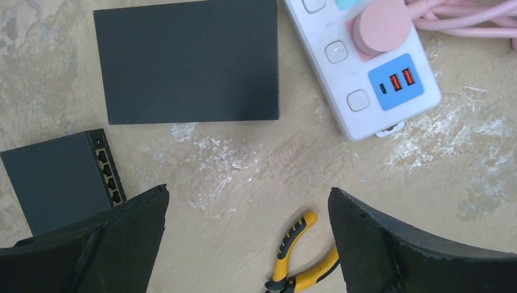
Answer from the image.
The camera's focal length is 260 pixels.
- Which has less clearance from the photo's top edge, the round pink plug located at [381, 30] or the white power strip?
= the round pink plug
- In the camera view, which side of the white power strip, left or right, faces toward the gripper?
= left
